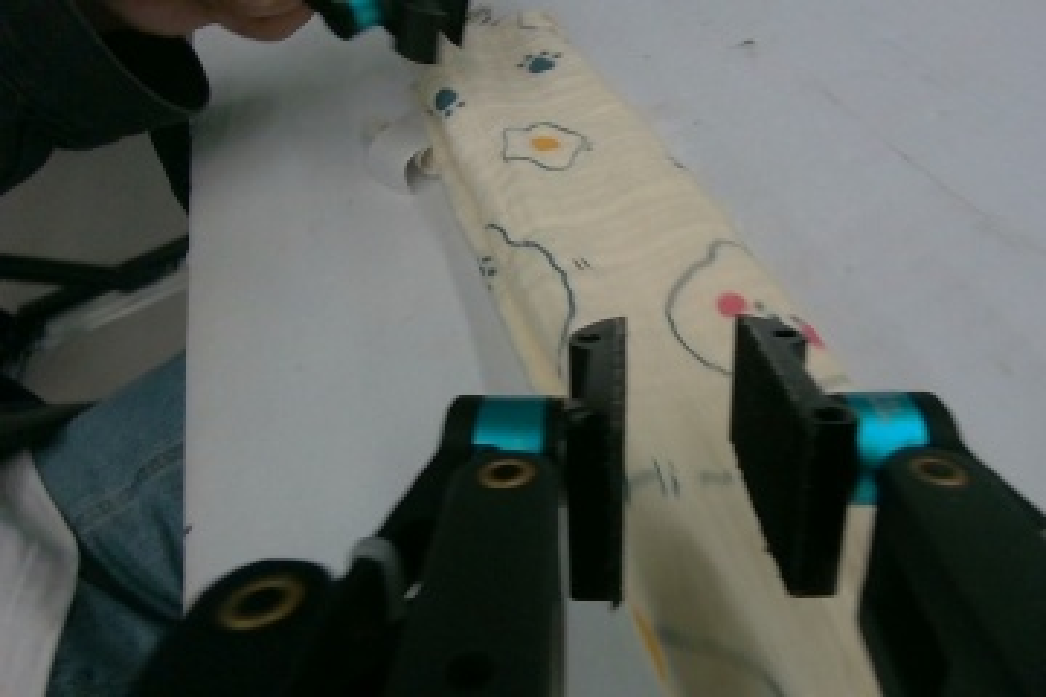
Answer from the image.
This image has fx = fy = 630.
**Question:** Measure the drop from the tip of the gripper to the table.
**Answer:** 60 mm.

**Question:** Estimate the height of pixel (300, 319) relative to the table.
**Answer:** 0 mm.

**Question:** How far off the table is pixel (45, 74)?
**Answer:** 62 mm.

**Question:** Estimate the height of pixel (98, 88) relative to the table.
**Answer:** 50 mm.

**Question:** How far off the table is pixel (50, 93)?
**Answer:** 54 mm.

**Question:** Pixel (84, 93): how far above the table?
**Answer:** 50 mm.

